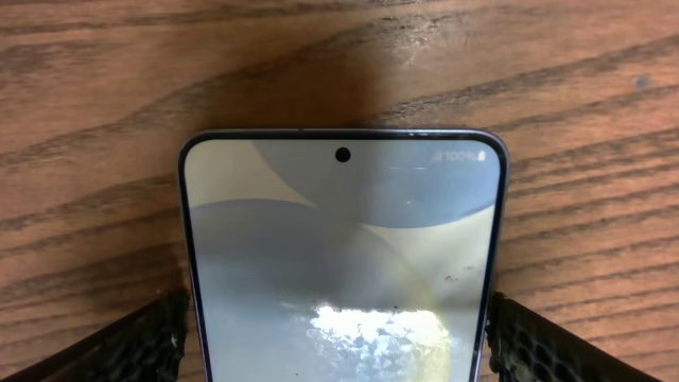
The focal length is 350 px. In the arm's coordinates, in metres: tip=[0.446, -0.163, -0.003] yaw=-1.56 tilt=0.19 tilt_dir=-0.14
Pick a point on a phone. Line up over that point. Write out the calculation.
Phone: at (343, 218)
Where the gripper would land: (336, 313)
Error right in the picture: about 0.001 m
Error up in the picture: about 0.028 m
Picture right, in the arm's axes = (cos(yaw), sin(yaw)) = (cos(-1.56), sin(-1.56)) = (0.011, -1.000)
Picture up, in the arm's axes = (-sin(yaw), cos(yaw)) = (1.000, 0.011)
Move = error right * picture right + error up * picture up = 0.001 * (0.011, -1.000) + 0.028 * (1.000, 0.011) = (0.028, -0.001) m
Goal = tip + move = (0.446, -0.163) + (0.028, -0.001) = (0.474, -0.164) m
Distance to move = sqrt(0.028^2 + (-0.001)^2) = 0.028 m
Lined up before the move (within 0.02 m)? 0.028 >= 0.02, so no
